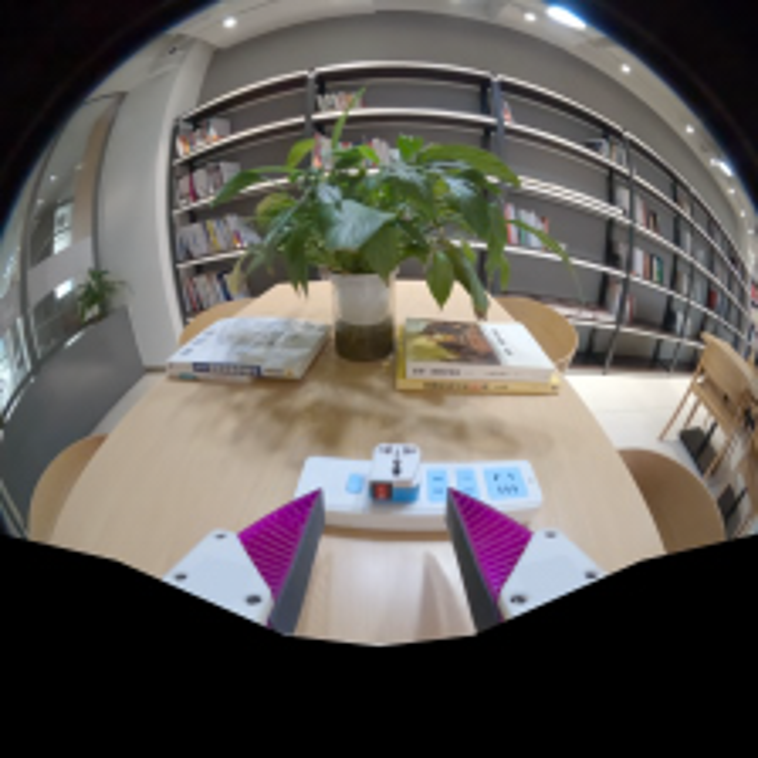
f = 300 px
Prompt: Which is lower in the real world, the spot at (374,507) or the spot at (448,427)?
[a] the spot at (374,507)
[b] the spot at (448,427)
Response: b

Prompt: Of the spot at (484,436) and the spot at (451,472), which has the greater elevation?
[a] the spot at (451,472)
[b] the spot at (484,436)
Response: a

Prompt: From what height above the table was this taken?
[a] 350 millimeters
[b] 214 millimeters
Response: b

